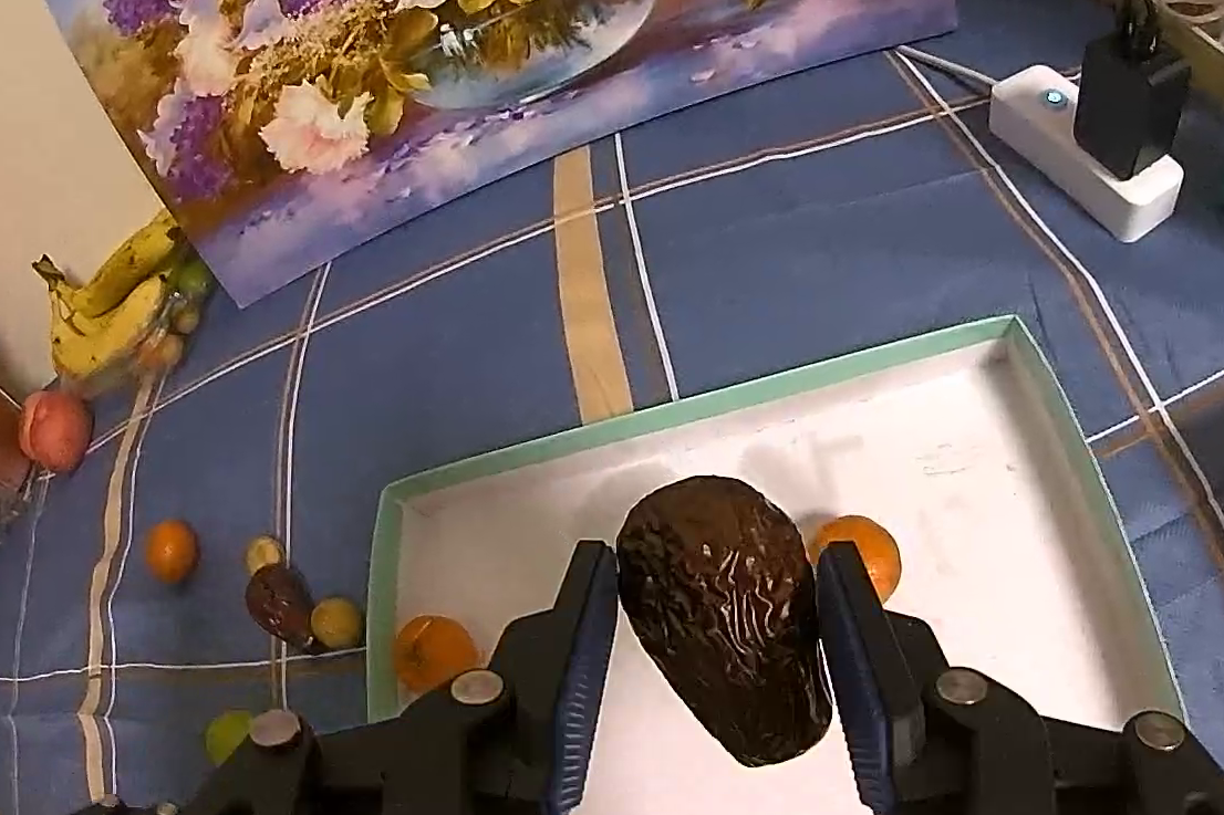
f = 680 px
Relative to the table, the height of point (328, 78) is 0.12 m.
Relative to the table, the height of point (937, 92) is 0.00 m.
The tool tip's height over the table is 0.13 m.
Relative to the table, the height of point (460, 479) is 0.02 m.
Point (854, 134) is 0.00 m above the table.
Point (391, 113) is 0.07 m above the table.
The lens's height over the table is 0.25 m.
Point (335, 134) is 0.08 m above the table.
